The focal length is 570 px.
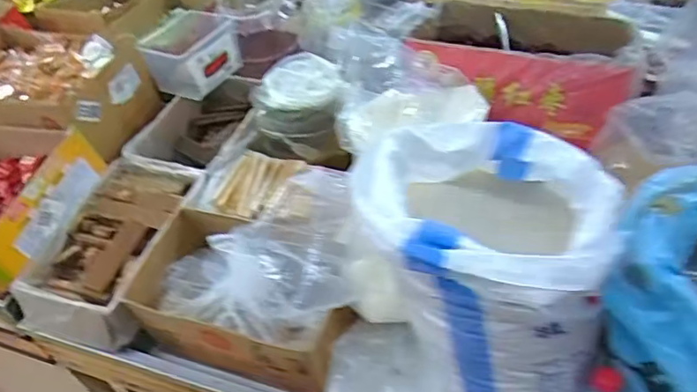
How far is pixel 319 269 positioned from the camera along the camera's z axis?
2.690 ft

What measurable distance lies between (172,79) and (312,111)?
0.38 m

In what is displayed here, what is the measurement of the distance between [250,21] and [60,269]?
0.72 meters

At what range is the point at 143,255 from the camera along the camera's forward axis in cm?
99.9

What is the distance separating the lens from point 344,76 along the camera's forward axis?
119.7 cm

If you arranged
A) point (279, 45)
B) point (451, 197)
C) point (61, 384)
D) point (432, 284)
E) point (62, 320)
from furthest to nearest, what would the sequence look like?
point (61, 384) → point (279, 45) → point (62, 320) → point (451, 197) → point (432, 284)

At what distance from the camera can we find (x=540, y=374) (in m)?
0.73

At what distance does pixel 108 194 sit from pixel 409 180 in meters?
0.66

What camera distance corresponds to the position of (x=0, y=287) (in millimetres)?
1016

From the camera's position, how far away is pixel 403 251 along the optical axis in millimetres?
636

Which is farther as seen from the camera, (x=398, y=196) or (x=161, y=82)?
(x=161, y=82)

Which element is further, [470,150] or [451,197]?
[451,197]

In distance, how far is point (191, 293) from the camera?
3.315ft

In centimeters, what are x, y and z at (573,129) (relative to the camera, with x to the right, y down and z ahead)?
(43.0, -12.7, 108.9)

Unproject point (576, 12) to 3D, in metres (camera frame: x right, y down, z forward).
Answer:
(0.511, -0.411, 1.277)

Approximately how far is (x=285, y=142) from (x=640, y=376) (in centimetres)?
77.9

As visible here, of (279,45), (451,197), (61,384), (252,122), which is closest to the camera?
(451,197)

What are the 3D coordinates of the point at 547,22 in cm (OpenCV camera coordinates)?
(44.2, -38.6, 126.6)

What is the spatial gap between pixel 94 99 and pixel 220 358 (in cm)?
61.5

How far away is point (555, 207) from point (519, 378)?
0.792 ft

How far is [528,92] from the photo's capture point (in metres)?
1.07

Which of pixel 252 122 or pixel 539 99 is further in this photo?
pixel 252 122

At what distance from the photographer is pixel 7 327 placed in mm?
1124
